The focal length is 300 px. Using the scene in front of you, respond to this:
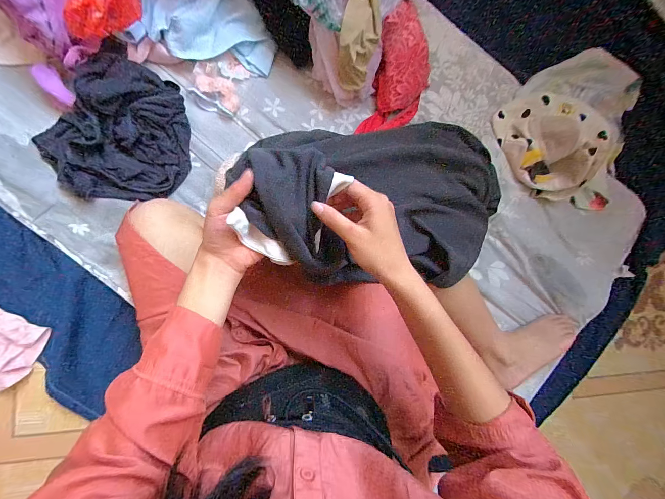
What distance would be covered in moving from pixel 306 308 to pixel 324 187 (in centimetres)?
22.8

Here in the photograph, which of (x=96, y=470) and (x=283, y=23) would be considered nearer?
(x=96, y=470)

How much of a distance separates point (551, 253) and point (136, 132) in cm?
89.8

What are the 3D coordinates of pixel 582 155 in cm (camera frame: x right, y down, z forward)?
(55.2, -20.7, 66.3)

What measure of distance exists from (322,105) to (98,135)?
0.410m

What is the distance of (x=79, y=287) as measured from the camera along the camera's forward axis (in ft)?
1.740

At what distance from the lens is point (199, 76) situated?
568mm

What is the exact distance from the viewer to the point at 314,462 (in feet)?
0.909

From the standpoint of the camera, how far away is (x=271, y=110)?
605mm

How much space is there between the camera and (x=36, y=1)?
440mm

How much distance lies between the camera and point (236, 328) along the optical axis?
449 mm

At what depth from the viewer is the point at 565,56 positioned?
723 millimetres

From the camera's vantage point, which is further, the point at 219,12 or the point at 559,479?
the point at 219,12

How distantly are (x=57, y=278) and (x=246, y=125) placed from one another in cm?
43.7

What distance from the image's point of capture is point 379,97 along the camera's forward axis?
2.042 feet

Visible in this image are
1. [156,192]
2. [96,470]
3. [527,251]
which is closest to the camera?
[96,470]

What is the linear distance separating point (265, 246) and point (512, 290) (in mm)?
587

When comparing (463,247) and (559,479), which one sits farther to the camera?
(463,247)

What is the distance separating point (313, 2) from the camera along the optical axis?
49.1cm

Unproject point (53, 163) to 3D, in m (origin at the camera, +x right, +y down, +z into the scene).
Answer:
(-0.491, -0.151, 0.528)

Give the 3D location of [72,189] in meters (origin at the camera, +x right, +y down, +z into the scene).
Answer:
(-0.448, -0.103, 0.517)

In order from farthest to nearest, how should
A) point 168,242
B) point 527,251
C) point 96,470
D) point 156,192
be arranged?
point 527,251, point 156,192, point 168,242, point 96,470

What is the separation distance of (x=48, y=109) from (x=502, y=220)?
913 mm
